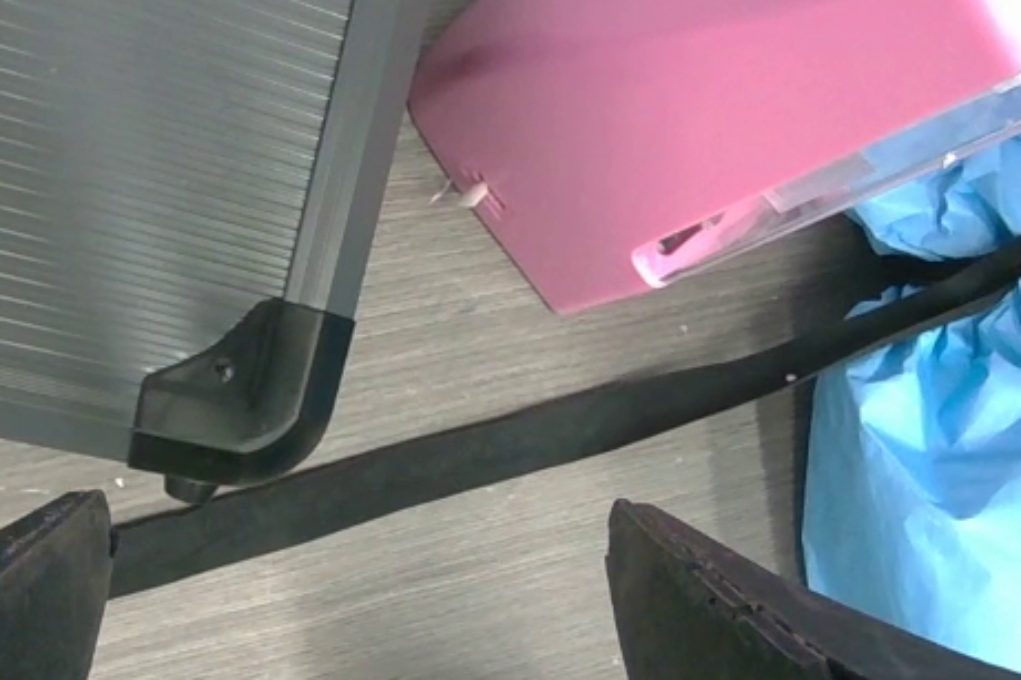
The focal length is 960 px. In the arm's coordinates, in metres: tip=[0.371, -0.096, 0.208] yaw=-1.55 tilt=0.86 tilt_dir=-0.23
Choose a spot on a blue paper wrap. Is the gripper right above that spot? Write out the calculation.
Blue paper wrap: pixel (1019, 461)
Where the gripper would land: (254, 447)
Gap right in the image ≈ 0.271 m
Gap up in the image ≈ -0.016 m
Image right, in the arm's axes = (cos(yaw), sin(yaw)) = (cos(-1.55), sin(-1.55)) = (0.021, -1.000)
Image up, in the arm's axes = (-sin(yaw), cos(yaw)) = (1.000, 0.021)
Move = gap right × image right + gap up × image up = 0.271 × (0.021, -1.000) + (-0.016) × (1.000, 0.021) = (-0.010, -0.271) m
Goal = tip + move = (0.371, -0.096) + (-0.010, -0.271) = (0.361, -0.367) m
Distance to move = √((-0.010)² + (-0.271)²) = 0.271 m
Lined up (within 0.02 m)? 0.271 ≥ 0.02, so no
